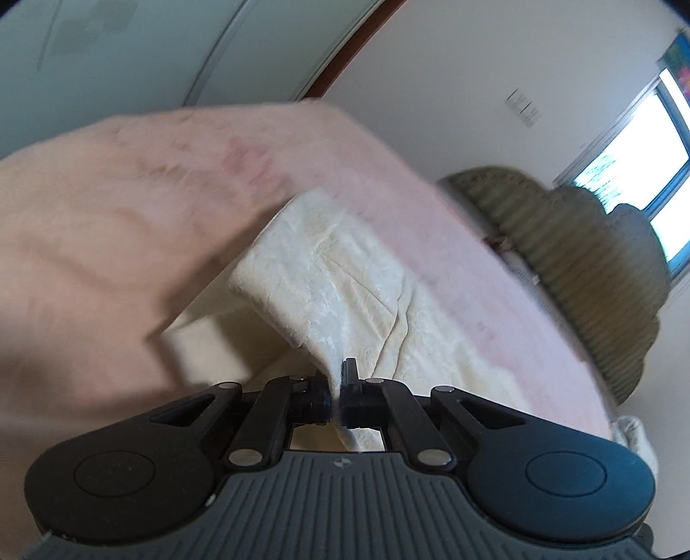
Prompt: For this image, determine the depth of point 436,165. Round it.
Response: Roughly 146 centimeters.

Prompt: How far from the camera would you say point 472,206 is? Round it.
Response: Roughly 148 centimeters.

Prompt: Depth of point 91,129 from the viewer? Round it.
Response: Roughly 15 centimeters.

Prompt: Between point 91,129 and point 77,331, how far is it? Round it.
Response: Roughly 16 centimeters.

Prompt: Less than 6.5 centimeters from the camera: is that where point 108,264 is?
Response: Nope.

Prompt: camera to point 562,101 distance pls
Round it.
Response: Roughly 110 centimeters.

